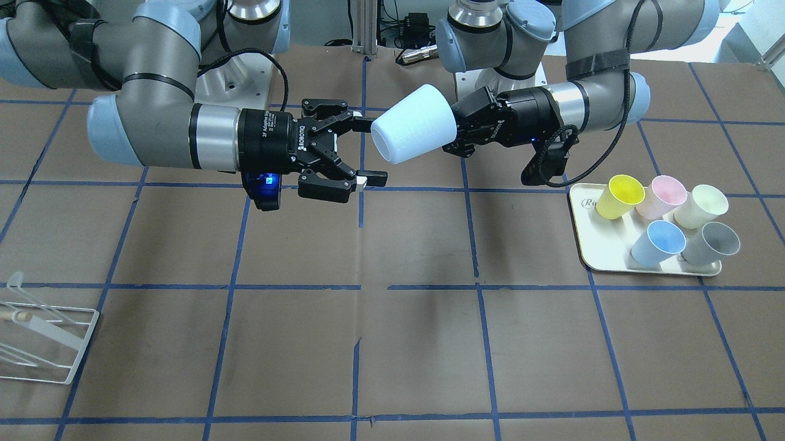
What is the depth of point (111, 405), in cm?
72.1
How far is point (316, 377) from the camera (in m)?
0.765
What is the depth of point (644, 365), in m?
0.801
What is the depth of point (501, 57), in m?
0.956
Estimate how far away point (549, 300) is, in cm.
86.0
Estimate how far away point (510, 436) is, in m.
0.731
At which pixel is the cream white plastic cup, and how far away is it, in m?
(706, 203), 0.937 m
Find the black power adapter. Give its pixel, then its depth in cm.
(416, 32), 222.2 cm
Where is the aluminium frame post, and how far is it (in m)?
(364, 12), 1.094 m
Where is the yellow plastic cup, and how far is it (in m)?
(618, 198), 0.901 m
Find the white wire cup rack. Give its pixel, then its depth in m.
(40, 342), 0.769 m
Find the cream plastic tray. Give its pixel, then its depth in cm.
(605, 245), 91.8 cm
